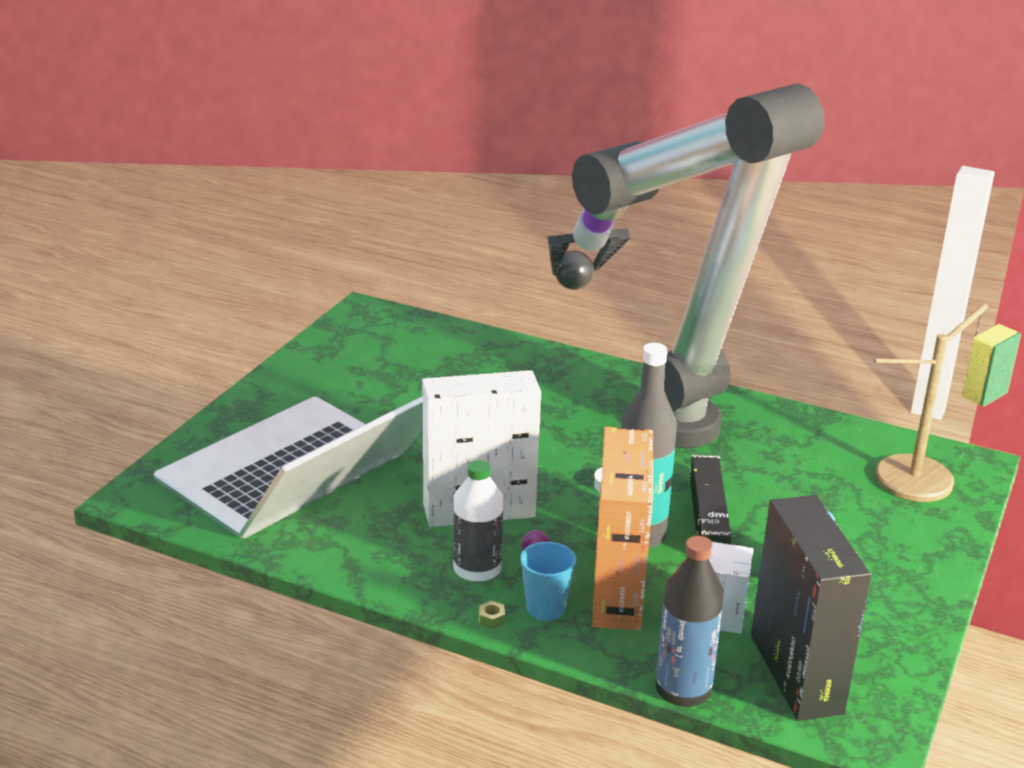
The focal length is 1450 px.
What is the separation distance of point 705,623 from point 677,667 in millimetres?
75

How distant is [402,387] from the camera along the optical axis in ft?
7.915

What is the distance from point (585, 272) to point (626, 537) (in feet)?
2.280

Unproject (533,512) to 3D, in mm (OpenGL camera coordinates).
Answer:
(31, -186, -2101)

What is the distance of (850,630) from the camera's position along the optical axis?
1.698 meters

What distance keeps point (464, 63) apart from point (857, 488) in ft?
10.540

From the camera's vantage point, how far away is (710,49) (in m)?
5.024

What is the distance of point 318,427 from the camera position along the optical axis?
2278 millimetres

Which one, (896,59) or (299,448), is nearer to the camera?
(299,448)

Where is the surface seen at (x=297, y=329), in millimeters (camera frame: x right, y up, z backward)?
(-622, 158, -4217)

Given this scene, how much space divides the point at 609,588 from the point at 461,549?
0.218 metres

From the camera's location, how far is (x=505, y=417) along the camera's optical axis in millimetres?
2008

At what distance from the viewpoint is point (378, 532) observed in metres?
2.065

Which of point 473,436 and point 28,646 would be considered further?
point 28,646

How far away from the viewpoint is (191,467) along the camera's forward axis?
217.3cm

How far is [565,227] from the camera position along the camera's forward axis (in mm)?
4876

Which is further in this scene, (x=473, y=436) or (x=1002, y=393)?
(x=1002, y=393)
